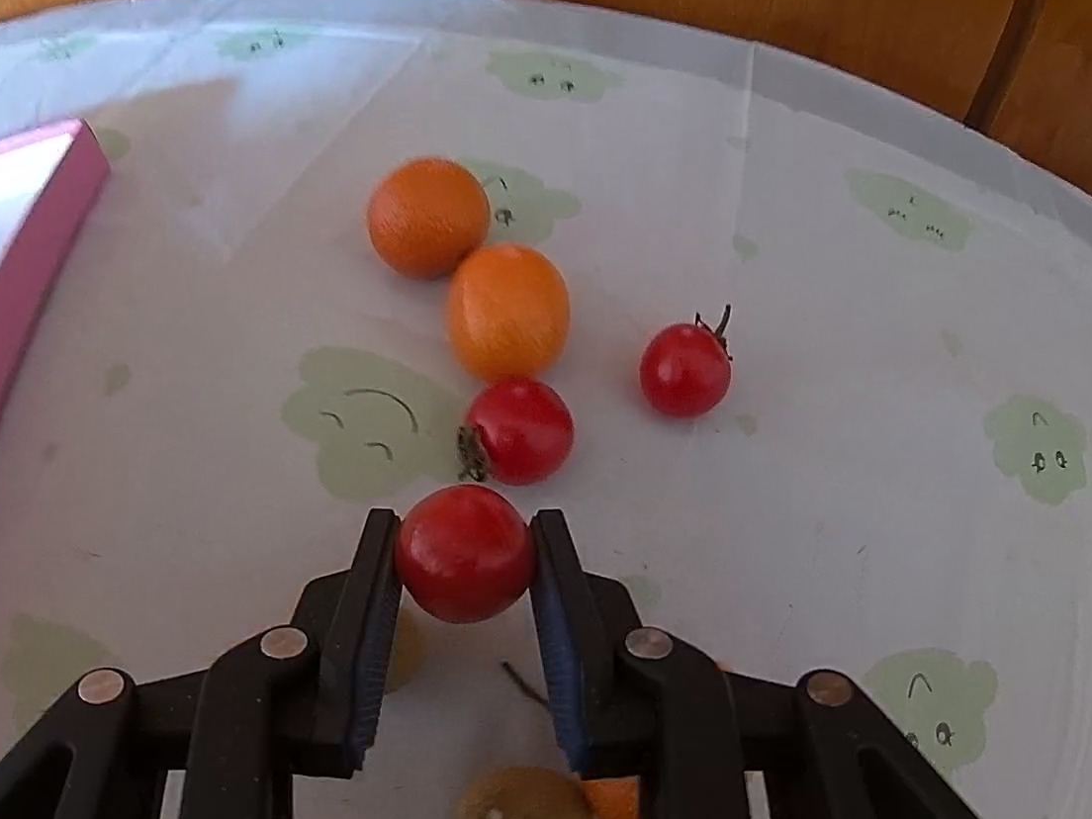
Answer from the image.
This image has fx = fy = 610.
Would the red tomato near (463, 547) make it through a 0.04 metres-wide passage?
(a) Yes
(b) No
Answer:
a
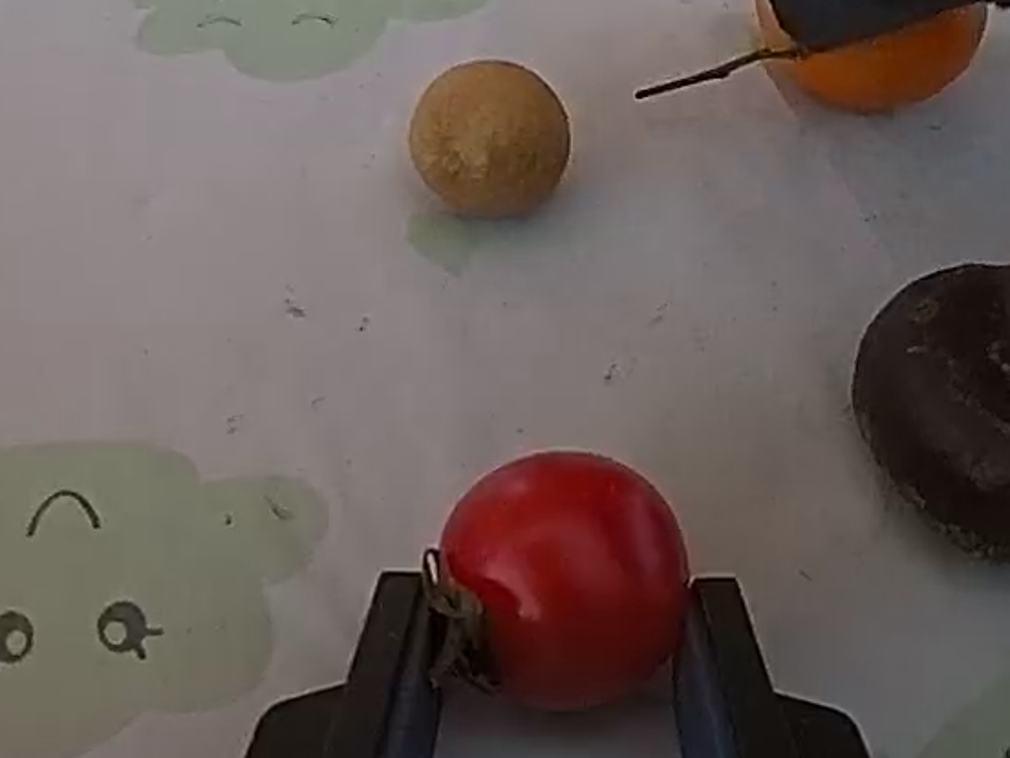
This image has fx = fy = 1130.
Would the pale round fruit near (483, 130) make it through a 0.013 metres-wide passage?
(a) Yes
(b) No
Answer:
b
